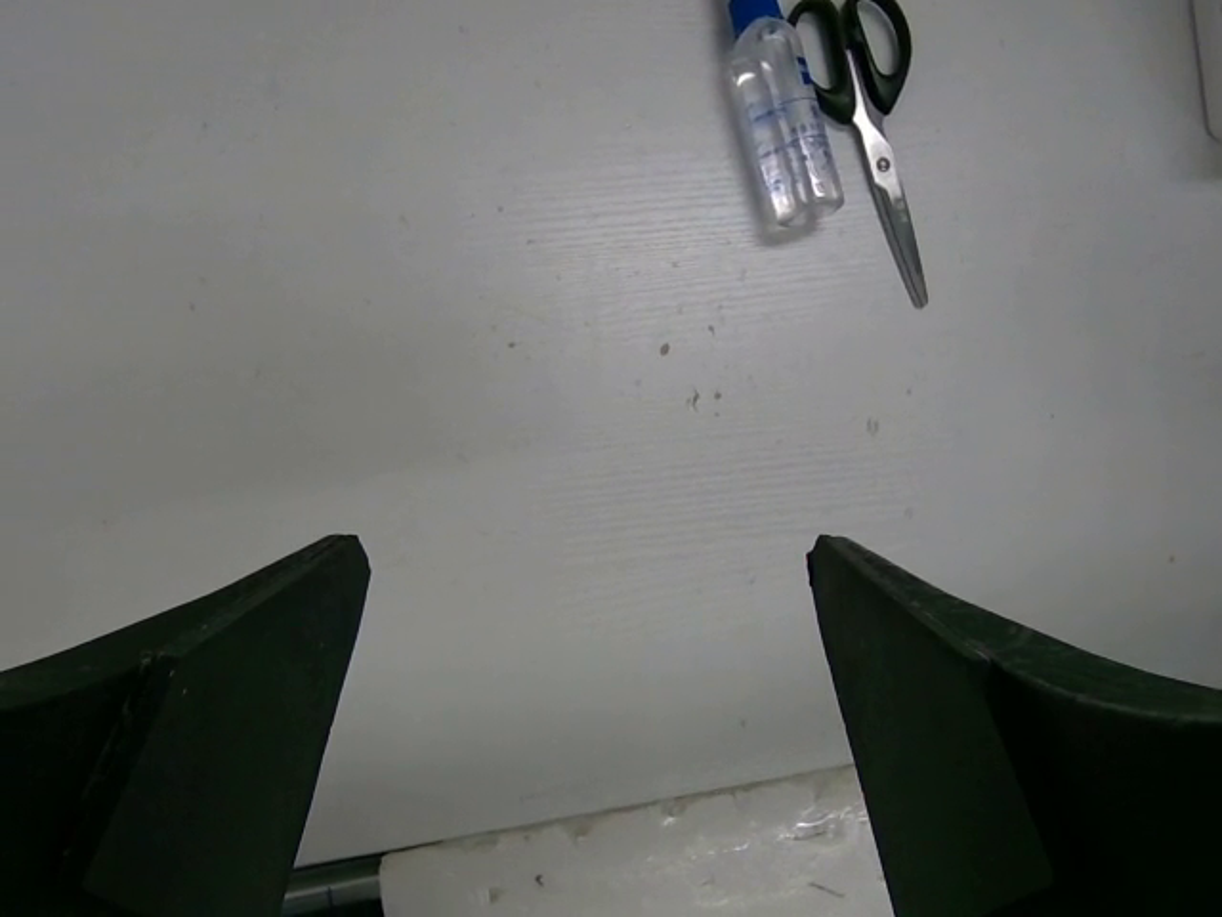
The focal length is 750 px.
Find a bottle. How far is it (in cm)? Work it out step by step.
Position in the image: (795, 180)
Edges: (740, 121), (816, 101)
Span in the image = √((816 - 740)² + (121 - 101)²) = 79 px
True span ≈ 3.4 cm
Depth = focal length · true span / span in the image = 750 · 3.4 / 79 = 32.3 cm
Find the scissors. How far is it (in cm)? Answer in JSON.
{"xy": [863, 94], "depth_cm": 36.3}
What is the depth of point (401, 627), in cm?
32.7
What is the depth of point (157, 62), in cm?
31.8
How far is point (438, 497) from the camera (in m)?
0.33
